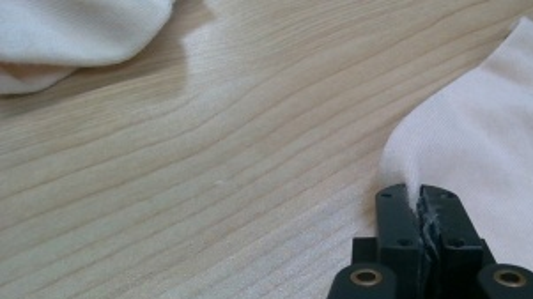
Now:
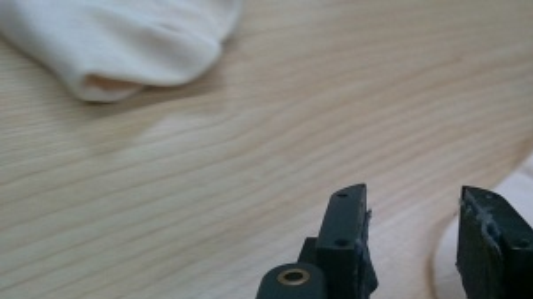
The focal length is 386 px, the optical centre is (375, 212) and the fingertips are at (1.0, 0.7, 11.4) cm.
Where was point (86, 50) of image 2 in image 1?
out of view
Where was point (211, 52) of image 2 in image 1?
[158, 14]
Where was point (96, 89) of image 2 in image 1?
[6, 78]
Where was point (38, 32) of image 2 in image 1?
out of view
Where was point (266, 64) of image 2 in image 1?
[238, 24]
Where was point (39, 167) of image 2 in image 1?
out of view
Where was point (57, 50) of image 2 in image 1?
out of view
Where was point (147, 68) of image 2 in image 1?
[73, 43]
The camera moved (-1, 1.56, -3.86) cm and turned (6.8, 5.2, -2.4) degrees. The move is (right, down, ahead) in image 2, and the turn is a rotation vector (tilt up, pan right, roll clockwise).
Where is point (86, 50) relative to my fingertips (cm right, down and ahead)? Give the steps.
In image 1: out of view, so can't triangulate
Estimated depth ≈ 13.7 cm
Right of the camera ≈ -10.4 cm
Down from the camera ≈ -5.8 cm
Offset = (right, down, depth) − fingertips = (-10.4, -5.8, 13.7) − (1.0, 0.7, 11.4) = (-11.4, -6.5, 2.3) cm
Would the fingertips close on that exact spot? no
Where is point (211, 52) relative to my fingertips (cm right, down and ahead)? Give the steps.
In image 1: (158, 14)
Lens distortion: small
Without the rotation = (158, 14) rotated by (-6.8, -5.2, 2.4) degrees = (131, 50)
Disparity in x = 131 − 211 = -80 px
Pixels from centre = 131 − 375 = -244 px
Depth = (focal length × move right − pixels from centre × move ahead) ÷ disparity = (386 × (-1) − (-244) × (-3.86)) ÷ (-80) = (-386 − 941.84) ÷ (-80) = -1327.84 ÷ (-80) = 16.6 cm
Right of the camera = (x − centre x) × depth ÷ focal length = (211 − 375) × 16.6 ÷ 386 = -7.1 cm
Down from the camera = (y − centre y) × depth ÷ focal length = (52 − 212) × 16.6 ÷ 386 = -6.9 cm
Offset = (right, down, depth) − fingertips = (-7.1, -6.9, 16.6) − (1.0, 0.7, 11.4) = (-8.1, -7.6, 5.2) cm
Would the fingertips close on that exact spot? no
